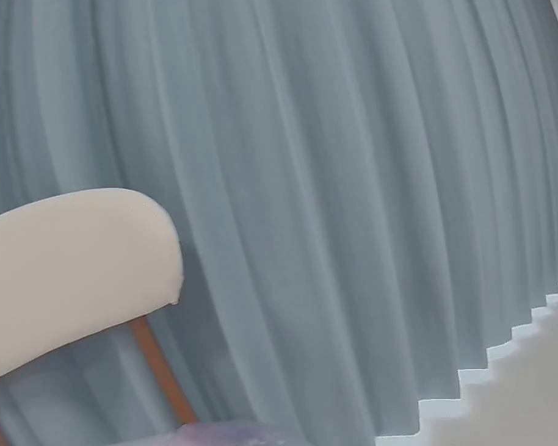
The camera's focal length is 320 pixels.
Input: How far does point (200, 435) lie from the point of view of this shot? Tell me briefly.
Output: Point (200, 435) has a depth from the camera of 307 millimeters.
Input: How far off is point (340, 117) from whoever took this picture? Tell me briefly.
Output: From where the picture was taken, point (340, 117) is about 678 millimeters away.
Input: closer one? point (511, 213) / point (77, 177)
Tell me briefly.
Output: Depth-wise, of point (511, 213) and point (77, 177), the nearer is point (77, 177).
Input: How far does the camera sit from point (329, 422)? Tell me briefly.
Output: In this image, the depth of point (329, 422) is roughly 607 millimeters.
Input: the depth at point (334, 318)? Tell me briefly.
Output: Point (334, 318) is at a depth of 584 millimeters.
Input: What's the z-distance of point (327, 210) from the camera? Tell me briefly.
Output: Point (327, 210) is at a depth of 702 millimeters.
